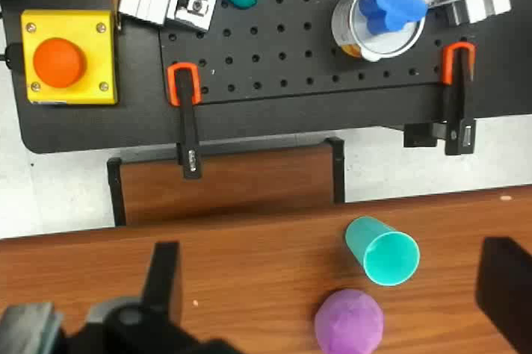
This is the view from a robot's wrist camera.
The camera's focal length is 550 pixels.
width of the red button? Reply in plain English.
That'd be about 3.8 cm.
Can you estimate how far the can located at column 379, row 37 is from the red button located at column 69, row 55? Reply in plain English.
25.7 cm
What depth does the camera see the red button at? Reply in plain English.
Estimated at 42.5 cm.
